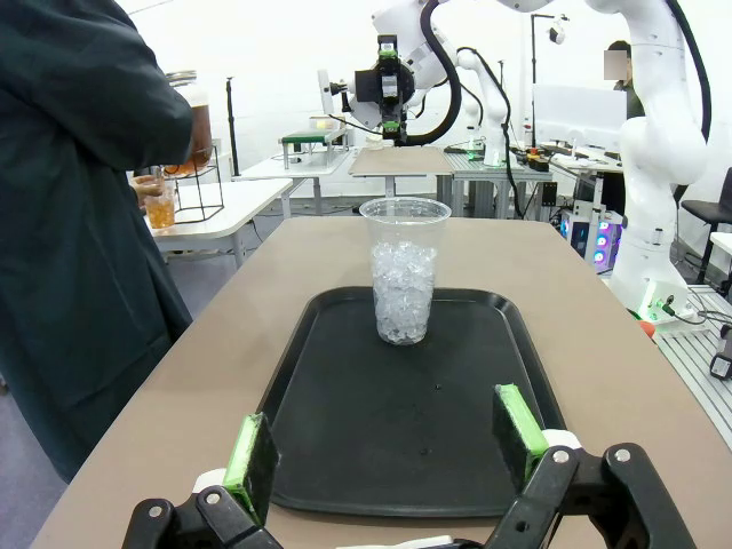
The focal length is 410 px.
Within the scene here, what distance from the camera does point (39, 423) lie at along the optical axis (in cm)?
36.1

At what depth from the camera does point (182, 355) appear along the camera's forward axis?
44.7 cm

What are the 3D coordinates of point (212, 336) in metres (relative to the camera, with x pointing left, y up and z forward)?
(0.190, -0.068, 0.481)

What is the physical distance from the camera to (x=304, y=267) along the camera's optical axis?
66.3cm

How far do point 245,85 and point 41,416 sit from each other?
341.7cm

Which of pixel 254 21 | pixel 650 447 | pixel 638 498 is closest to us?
pixel 638 498

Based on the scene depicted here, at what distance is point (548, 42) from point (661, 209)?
281.2 centimetres

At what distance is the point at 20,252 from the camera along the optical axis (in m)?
0.31

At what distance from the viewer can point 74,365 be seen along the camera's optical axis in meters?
0.38

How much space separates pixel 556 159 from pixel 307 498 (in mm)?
2458

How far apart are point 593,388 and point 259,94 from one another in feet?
11.45

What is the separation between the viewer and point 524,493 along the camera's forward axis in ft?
0.26

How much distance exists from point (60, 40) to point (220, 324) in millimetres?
396

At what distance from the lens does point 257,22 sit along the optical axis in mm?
2914

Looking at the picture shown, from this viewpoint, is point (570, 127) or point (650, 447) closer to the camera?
point (650, 447)

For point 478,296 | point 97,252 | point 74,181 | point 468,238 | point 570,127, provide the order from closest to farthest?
point 74,181
point 97,252
point 478,296
point 468,238
point 570,127

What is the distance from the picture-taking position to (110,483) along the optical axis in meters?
0.28

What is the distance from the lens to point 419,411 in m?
0.36

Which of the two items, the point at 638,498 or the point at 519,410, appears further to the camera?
the point at 519,410

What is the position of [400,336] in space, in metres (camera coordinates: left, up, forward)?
(-0.037, -0.060, 0.447)

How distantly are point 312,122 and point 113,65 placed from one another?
242.4 cm

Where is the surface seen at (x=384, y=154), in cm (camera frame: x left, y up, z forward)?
(-11.1, 78.7, 250.0)
